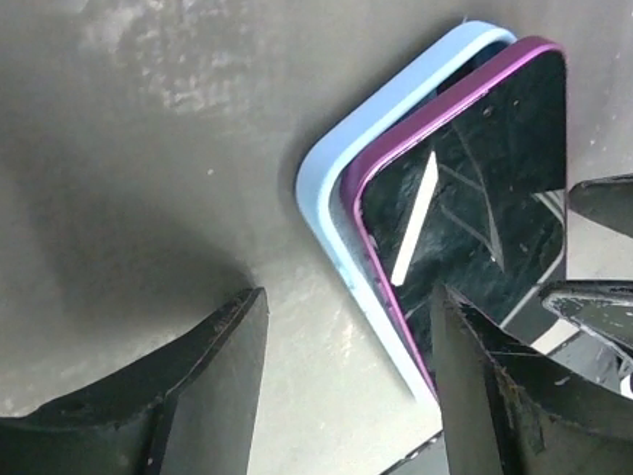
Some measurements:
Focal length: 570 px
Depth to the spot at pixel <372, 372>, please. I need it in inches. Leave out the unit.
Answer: 8.2
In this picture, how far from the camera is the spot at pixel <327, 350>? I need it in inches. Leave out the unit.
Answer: 7.2
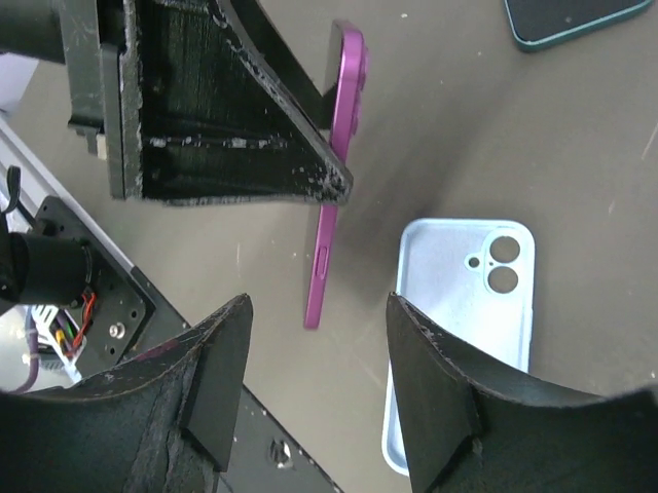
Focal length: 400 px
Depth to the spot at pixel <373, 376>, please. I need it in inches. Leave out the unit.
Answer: 10.2
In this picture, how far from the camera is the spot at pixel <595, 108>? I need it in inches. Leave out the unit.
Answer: 8.8
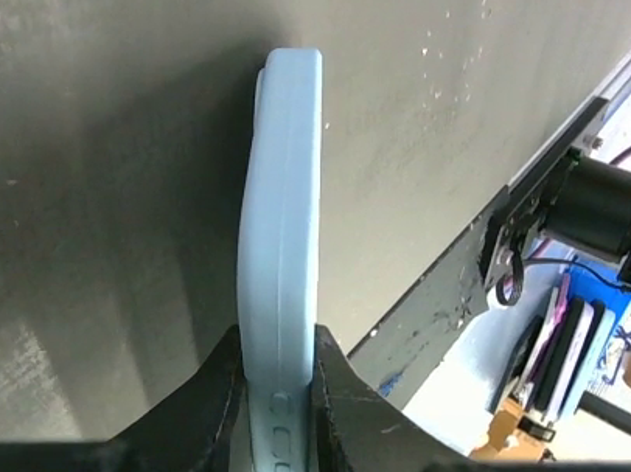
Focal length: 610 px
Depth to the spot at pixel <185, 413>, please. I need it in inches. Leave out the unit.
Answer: 3.5
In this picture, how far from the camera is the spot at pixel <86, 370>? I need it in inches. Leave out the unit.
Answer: 5.3
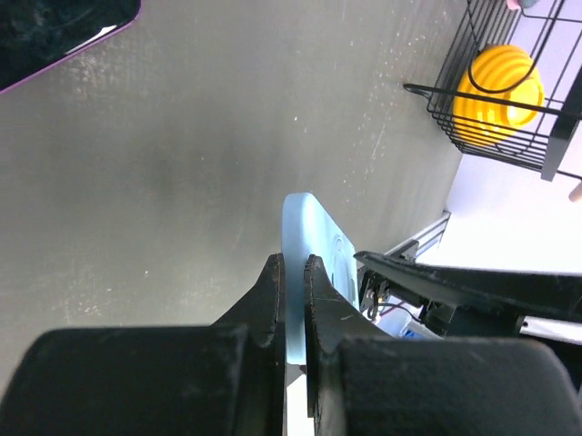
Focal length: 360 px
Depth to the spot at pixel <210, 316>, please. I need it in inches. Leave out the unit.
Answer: 10.3
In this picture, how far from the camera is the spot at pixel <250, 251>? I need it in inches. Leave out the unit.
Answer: 10.6
